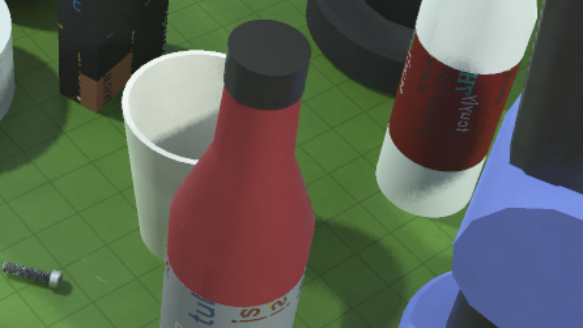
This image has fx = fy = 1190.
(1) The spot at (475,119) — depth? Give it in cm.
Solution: About 63.6 cm
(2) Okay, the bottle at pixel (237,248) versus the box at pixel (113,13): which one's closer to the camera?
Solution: The bottle
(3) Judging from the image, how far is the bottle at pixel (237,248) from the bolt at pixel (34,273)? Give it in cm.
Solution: About 19.1 cm
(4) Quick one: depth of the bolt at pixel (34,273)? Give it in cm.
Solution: About 62.1 cm
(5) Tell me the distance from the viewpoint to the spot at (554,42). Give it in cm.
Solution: About 43.4 cm
